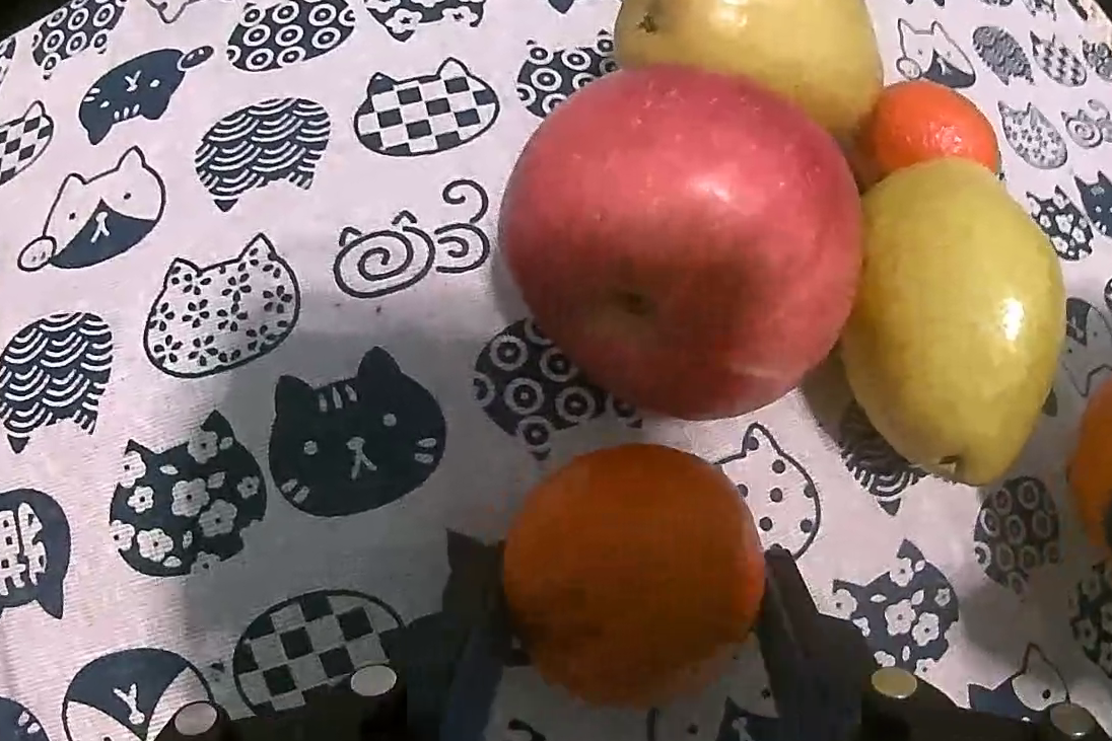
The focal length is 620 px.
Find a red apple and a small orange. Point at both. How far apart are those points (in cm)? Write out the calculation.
Red apple: pixel (683, 240), depth: about 9.2 cm
Small orange: pixel (631, 570), depth: about 9.4 cm
Gap across the image: about 5.1 cm
Depth gap = 9.4 - 9.2 = 0.2 cm
Distance = sqrt(gap across the image^2 + depth gap^2) = sqrt(5.1^2 + 0.2^2) = 5.1 cm
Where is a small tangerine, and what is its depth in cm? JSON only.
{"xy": [927, 128], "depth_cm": 15.1}
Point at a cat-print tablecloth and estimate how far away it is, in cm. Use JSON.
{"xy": [178, 246], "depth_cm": 12.7}
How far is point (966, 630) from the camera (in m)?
0.143
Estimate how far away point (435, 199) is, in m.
0.150
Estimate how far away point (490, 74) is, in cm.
16.2
